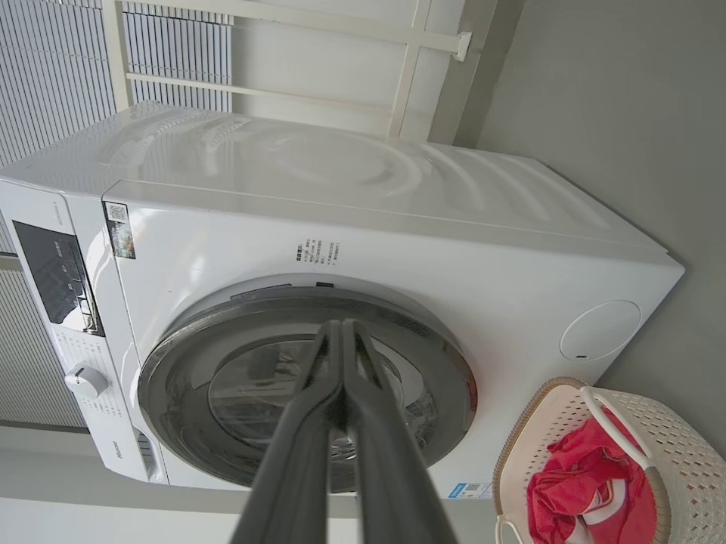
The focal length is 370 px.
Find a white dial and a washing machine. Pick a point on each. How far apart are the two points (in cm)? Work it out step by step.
White dial: pixel (87, 384), depth: about 54.6 cm
Washing machine: pixel (218, 229), depth: about 42.1 cm
Difference across the image: about 31.0 cm
Depth difference = 54.6 - 42.1 = 12.5 cm
Total distance = sqrt(difference across the image^2 + depth difference^2) = sqrt(31.0^2 + 12.5^2) = 33.4 cm
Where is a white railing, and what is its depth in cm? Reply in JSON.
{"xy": [413, 36], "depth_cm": 110.7}
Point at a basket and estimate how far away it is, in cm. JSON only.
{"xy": [696, 484], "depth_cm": 34.6}
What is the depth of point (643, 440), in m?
0.369
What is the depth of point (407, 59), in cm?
113.9
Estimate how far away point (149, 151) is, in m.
0.533
